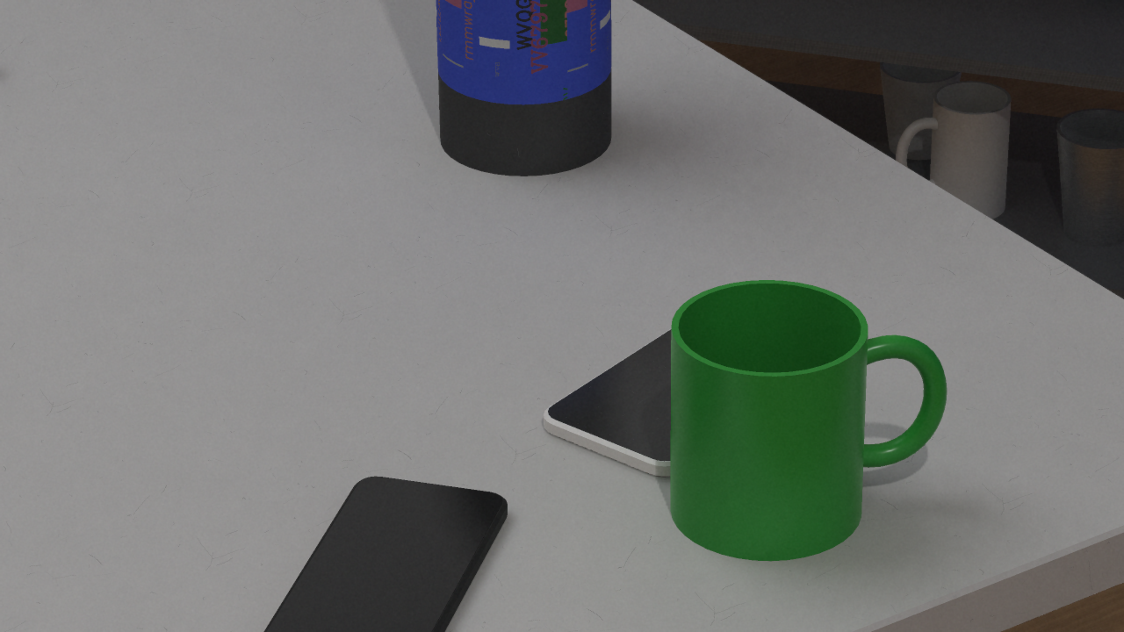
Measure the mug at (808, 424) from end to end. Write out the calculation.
Actual span ≈ 11.6 cm
Opposite edges: (808, 556), (809, 285)
Span in pixels = √((809 − 808)² + (556 − 285)²) = 271 px
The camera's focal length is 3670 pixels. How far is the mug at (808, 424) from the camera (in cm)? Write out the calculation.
Distance = focal length × actual span / span in pixels = 3670 × 11.6 / 271 = 157.1 cm
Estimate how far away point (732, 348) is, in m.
1.57
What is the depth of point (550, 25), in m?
1.81
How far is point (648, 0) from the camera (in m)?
3.23
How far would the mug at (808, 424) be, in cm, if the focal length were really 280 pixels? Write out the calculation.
Distance = focal length × actual span / span in pixels = 280 × 11.6 / 271 = 12.0 cm
